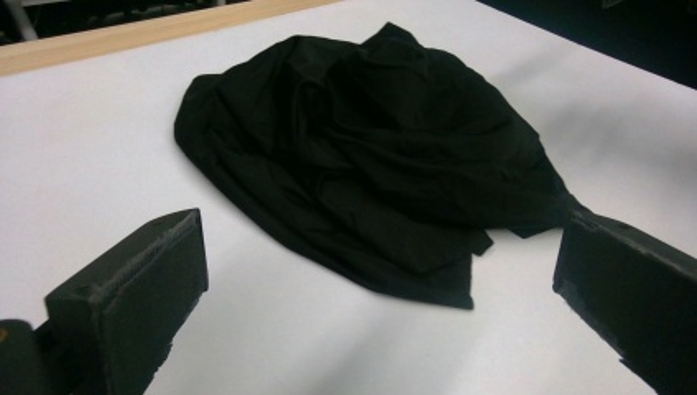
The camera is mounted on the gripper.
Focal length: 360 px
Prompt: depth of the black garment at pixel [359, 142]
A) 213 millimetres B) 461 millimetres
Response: A

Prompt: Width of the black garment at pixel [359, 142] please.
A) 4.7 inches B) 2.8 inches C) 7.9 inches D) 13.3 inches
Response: C

